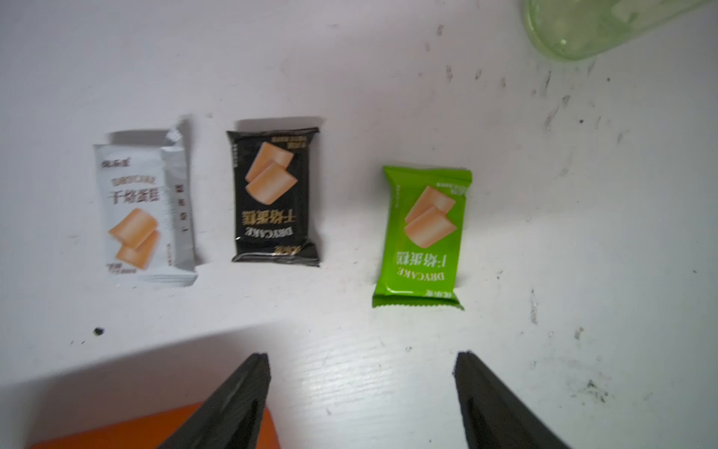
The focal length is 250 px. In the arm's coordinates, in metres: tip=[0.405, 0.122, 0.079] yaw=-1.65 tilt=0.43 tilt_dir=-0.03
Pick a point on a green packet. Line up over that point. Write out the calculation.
Green packet: at (423, 237)
Spot straight below the gripper: (362, 303)
Gap right in the picture ≈ 0.035 m
Gap up in the picture ≈ 0.041 m
Picture right, in the arm's axes = (cos(yaw), sin(yaw)) = (cos(-1.65), sin(-1.65)) = (-0.079, -0.997)
Picture up, in the arm's axes = (-sin(yaw), cos(yaw)) = (0.997, -0.079)
Move = gap right * picture right + gap up * picture up = 0.035 * (-0.079, -0.997) + 0.041 * (0.997, -0.079) = (0.038, -0.038) m
New position = tip + move = (0.405, 0.122) + (0.038, -0.038) = (0.443, 0.084) m
Length of the move = sqrt(0.038^2 + (-0.038)^2) = 0.054 m
Lined up to begin with (within 0.02 m)? 0.054 >= 0.02, so no
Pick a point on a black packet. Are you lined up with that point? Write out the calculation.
Black packet: at (273, 196)
Spot straight below the gripper: (362, 303)
Gap right in the picture ≈ -0.052 m
Gap up in the picture ≈ 0.062 m
Picture right, in the arm's axes = (cos(yaw), sin(yaw)) = (cos(-1.65), sin(-1.65)) = (-0.079, -0.997)
Picture up, in the arm's axes = (-sin(yaw), cos(yaw)) = (0.997, -0.079)
Move = gap right * picture right + gap up * picture up = -0.052 * (-0.079, -0.997) + 0.062 * (0.997, -0.079) = (0.066, 0.047) m
New position = tip + move = (0.405, 0.122) + (0.066, 0.047) = (0.471, 0.169) m
Length of the move = sqrt(0.066^2 + 0.047^2) = 0.081 m
Lined up (within 0.02 m)? 0.081 >= 0.02, so no
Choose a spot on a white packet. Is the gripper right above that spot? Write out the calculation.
White packet: at (143, 209)
Spot straight below the gripper: (362, 303)
Gap right in the picture ≈ -0.128 m
Gap up in the picture ≈ 0.055 m
Picture right, in the arm's axes = (cos(yaw), sin(yaw)) = (cos(-1.65), sin(-1.65)) = (-0.079, -0.997)
Picture up, in the arm's axes = (-sin(yaw), cos(yaw)) = (0.997, -0.079)
Move = gap right * picture right + gap up * picture up = -0.128 * (-0.079, -0.997) + 0.055 * (0.997, -0.079) = (0.065, 0.123) m
New position = tip + move = (0.405, 0.122) + (0.065, 0.123) = (0.470, 0.245) m
Length of the move = sqrt(0.065^2 + 0.123^2) = 0.139 m
Lined up (within 0.02 m)? 0.139 >= 0.02, so no
